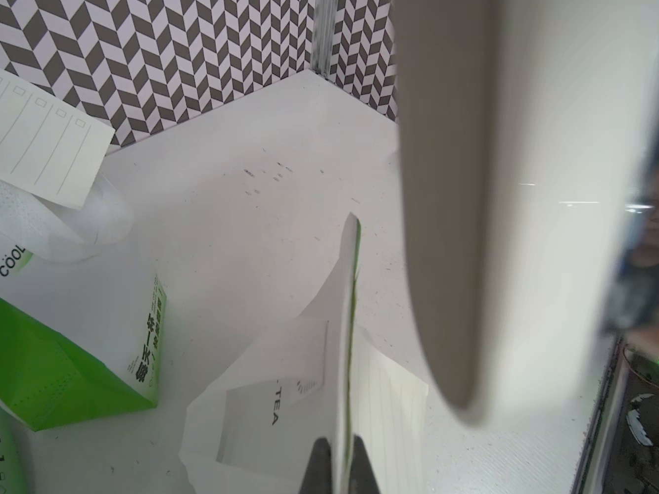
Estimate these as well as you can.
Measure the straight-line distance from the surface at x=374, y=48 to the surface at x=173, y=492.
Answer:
Around 74.1 centimeters, point to point.
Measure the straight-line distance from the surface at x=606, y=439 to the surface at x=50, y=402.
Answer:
Around 54.4 centimeters, point to point.
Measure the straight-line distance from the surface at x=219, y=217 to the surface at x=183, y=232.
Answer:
Around 5.1 centimeters, point to point.
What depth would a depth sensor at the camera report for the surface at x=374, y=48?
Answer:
I'd estimate 69.0 centimeters.
